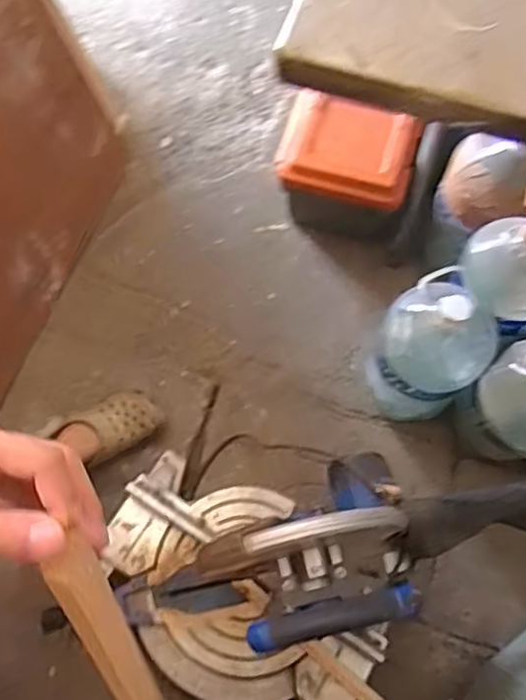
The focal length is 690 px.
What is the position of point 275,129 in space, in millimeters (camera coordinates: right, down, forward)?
(28, -499, 1528)

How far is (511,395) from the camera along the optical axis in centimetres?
102.9

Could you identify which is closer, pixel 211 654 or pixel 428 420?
pixel 211 654

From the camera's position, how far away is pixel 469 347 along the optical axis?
43.14 inches

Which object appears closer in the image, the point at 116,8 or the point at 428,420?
the point at 428,420

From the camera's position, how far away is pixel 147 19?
161.9 cm

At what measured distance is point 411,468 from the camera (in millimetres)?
1321

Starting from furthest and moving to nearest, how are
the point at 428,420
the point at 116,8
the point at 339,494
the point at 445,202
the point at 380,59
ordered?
1. the point at 116,8
2. the point at 428,420
3. the point at 445,202
4. the point at 339,494
5. the point at 380,59

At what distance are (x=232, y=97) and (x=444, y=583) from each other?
1.11m

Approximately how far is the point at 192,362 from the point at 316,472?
0.32 m

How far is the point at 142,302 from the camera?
54.78 inches

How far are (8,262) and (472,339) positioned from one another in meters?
0.79

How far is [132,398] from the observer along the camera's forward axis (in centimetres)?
124.4

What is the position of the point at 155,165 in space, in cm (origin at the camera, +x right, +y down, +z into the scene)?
(-24.1, -41.1, 149.5)

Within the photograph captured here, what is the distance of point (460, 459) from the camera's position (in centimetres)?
130.8

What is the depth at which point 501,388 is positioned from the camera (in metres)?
1.04

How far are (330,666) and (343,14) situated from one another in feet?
3.01

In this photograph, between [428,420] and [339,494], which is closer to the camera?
[339,494]

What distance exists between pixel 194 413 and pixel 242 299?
0.26 metres

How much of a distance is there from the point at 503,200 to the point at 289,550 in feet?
2.16

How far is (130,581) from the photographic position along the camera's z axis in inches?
44.34

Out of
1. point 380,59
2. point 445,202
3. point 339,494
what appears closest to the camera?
point 380,59

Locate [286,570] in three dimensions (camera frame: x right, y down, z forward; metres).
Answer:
(0.029, 0.278, 0.886)
